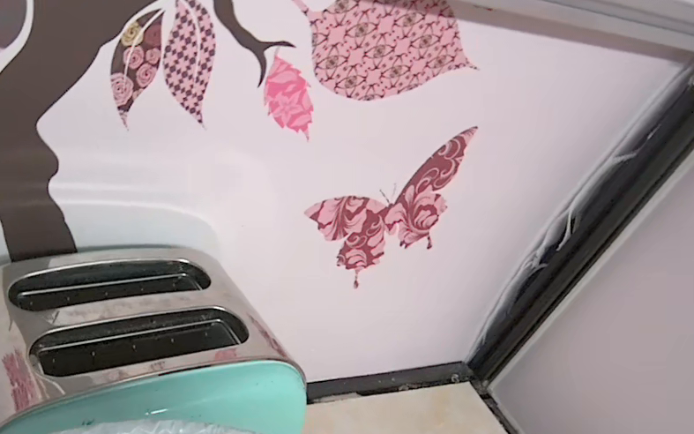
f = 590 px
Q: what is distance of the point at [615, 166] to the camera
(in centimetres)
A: Approximately 77.0 cm.
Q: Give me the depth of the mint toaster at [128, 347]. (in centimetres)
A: Close to 35.1 cm.
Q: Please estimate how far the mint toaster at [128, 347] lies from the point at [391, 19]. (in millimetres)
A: That's roughly 301 mm.
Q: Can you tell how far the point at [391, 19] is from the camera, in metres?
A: I'd say 0.488 m.
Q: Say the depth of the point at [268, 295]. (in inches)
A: Roughly 24.0 in from the viewpoint.
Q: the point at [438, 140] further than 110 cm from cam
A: No.
